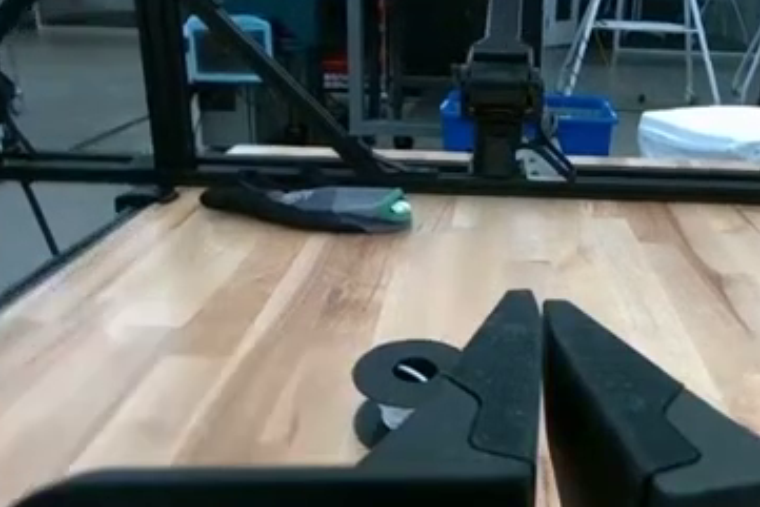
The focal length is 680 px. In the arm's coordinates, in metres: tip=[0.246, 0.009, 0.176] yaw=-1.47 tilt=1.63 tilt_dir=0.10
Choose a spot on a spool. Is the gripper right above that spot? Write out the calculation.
Spool: at (396, 371)
Where the gripper would land: below the picture
Gap right in the picture ≈ -0.052 m
Gap up in the picture ≈ 0.233 m
Picture right, in the arm's axes = (cos(yaw), sin(yaw)) = (cos(-1.47), sin(-1.47)) = (0.101, -0.995)
Picture up, in the arm's axes = (-sin(yaw), cos(yaw)) = (0.995, 0.101)
Move = gap right · picture right + gap up · picture up = -0.052 · (0.101, -0.995) + 0.233 · (0.995, 0.101) = (0.227, 0.075) m
Goal = tip + move = (0.246, 0.009) + (0.227, 0.075) = (0.473, 0.084) m
Distance to move = √(0.227² + 0.075²) = 0.239 m
Lined up (within 0.02 m)? 0.239 ≥ 0.02, so no
